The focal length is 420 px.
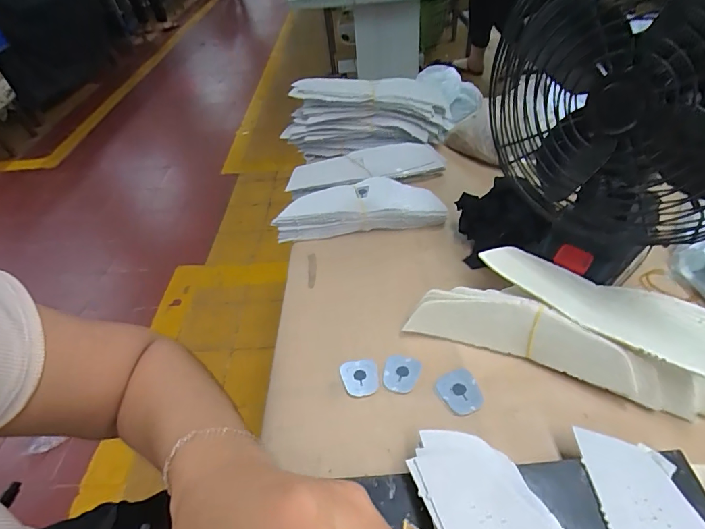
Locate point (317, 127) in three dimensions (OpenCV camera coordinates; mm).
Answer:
(-52, -202, 619)

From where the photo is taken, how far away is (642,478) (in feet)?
0.911

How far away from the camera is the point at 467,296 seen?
0.380 metres

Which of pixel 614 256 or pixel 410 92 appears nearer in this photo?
pixel 614 256

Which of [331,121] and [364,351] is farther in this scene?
[331,121]

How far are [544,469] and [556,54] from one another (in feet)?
0.957

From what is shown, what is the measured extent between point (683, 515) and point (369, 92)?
0.535 meters

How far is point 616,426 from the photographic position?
1.085ft

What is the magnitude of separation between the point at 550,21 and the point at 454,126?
0.362 metres

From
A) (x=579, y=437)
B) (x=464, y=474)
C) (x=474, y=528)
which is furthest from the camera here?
(x=579, y=437)

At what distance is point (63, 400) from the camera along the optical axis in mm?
268

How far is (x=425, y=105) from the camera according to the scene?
60.0 centimetres

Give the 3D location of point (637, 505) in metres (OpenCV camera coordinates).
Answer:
(0.182, 0.154, 0.267)

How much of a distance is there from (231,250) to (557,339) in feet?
4.869

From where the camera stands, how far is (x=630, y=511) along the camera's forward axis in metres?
0.266

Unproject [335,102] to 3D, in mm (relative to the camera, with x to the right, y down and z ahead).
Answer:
(-23, -229, 589)

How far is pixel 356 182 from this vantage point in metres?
0.536

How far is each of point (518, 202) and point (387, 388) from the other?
253 mm

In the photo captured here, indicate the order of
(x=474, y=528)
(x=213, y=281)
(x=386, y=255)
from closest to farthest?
(x=474, y=528) < (x=386, y=255) < (x=213, y=281)

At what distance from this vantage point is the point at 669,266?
435mm

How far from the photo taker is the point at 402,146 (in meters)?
0.585

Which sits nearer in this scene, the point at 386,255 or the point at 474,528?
the point at 474,528

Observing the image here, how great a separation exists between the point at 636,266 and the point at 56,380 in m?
0.525
